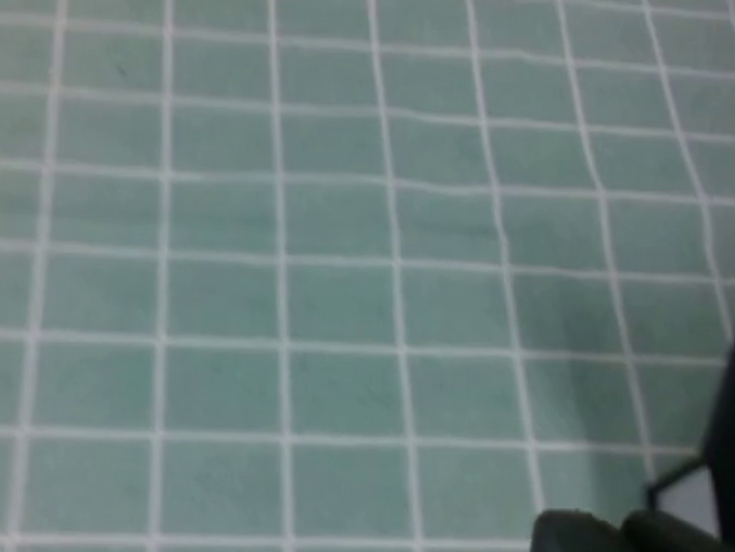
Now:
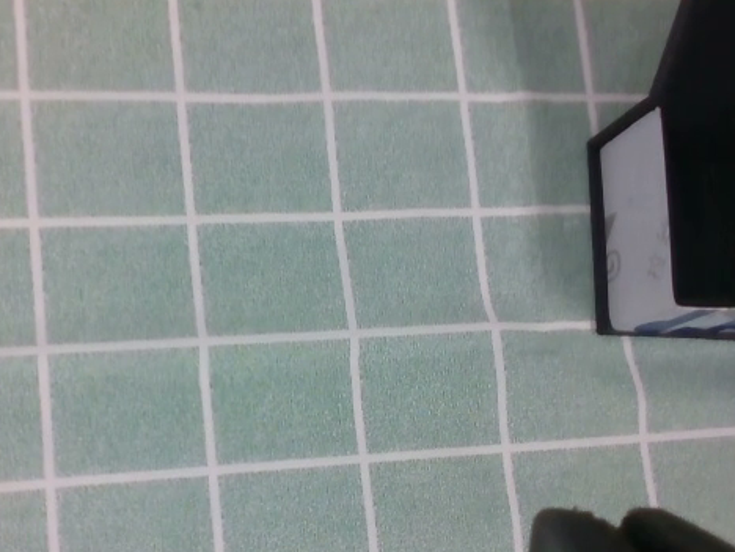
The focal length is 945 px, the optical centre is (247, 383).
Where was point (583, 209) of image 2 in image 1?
hidden
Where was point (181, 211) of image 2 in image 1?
[283, 536]
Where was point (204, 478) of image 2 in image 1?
out of view
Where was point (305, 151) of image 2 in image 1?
[392, 487]
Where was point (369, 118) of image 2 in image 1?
[449, 460]
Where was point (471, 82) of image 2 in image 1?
[539, 432]
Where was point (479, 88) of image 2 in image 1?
[546, 438]
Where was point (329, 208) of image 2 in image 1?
[413, 538]
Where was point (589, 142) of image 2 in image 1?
[649, 488]
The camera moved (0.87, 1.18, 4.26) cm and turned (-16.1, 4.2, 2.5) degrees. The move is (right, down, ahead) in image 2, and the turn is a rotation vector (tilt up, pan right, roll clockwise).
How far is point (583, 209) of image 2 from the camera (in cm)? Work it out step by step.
In image 1: hidden, so can't triangulate
Depth by eye: about 31.0 cm
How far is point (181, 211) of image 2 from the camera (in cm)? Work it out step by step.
In image 1: (283, 536)
Lens distortion: small
Without the rotation = (283, 536) rotated by (16.1, -4.2, -2.5) degrees = (214, 268)
Parallax in y = 268 - 211 = 57 px
Pixels from centre = 268 - 383 = -115 px
Depth = (focal length * move down - pixels from centre * move ahead) / parallax = (945 * 1.18 - (-115) * 4.26) / 57 = (1115.1 - (-489.9)) / 57 = 1605 / 57 = 28.2 cm
